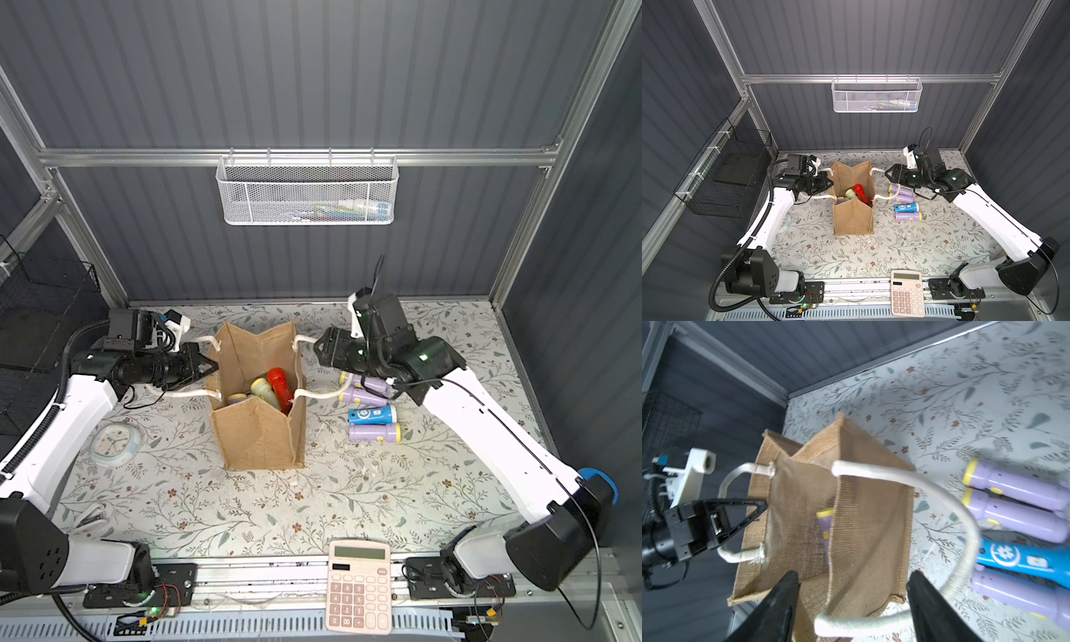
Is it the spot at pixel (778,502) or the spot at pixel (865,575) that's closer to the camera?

The spot at pixel (865,575).

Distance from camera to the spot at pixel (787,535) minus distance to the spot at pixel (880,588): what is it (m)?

0.063 metres.

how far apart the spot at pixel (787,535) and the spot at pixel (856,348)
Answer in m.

0.507 metres.

